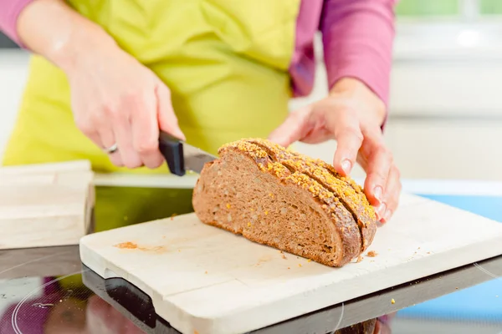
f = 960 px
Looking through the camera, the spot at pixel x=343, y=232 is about 777 millimetres away.
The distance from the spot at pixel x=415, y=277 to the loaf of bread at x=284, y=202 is 127 millimetres.
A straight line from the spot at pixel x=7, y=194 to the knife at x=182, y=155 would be 179 millimetres long.
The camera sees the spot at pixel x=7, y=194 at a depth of 949 millimetres.
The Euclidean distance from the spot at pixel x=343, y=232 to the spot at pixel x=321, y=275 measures 40 millimetres.
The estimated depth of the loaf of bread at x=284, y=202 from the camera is 823 millimetres.
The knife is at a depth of 941 millimetres.
